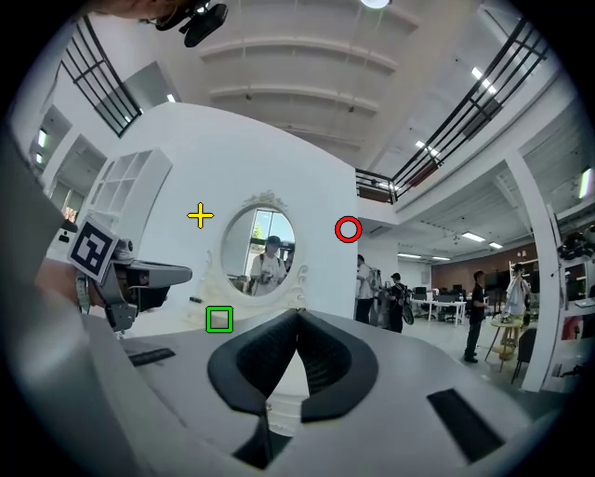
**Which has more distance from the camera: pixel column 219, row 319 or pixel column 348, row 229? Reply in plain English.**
Pixel column 348, row 229 is more distant.

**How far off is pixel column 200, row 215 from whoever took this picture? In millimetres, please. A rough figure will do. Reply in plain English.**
873 mm from the camera.

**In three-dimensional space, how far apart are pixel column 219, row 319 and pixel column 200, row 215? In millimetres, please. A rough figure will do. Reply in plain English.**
Approximately 696 mm.

